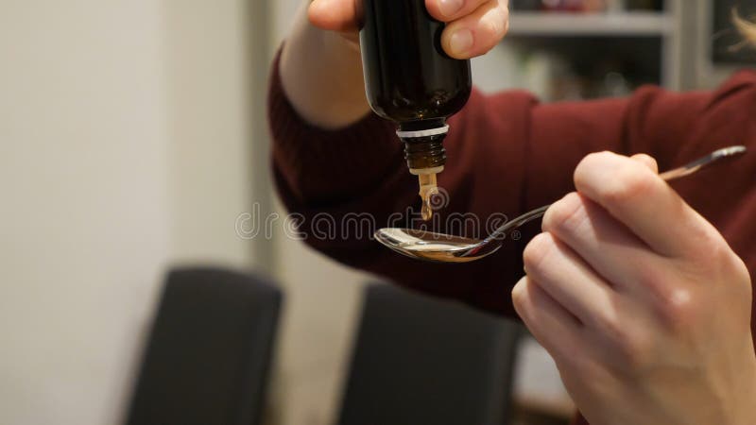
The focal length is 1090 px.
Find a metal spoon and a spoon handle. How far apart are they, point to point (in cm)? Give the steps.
Metal spoon: at (494, 240), depth: about 44.8 cm
Spoon handle: at (663, 176), depth: about 40.4 cm
Gap in the image plane: about 6.3 cm
Depth gap = 44.8 - 40.4 = 4.4 cm
Total distance = sqrt(gap in the image plane^2 + depth gap^2) = sqrt(6.3^2 + 4.4^2) = 7.7 cm
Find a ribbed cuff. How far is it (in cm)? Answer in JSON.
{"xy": [328, 150], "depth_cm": 55.9}
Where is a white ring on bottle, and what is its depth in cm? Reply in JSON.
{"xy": [423, 132], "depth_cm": 41.2}
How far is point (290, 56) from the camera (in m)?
0.55
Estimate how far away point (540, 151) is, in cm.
60.7
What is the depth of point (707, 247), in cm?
38.0
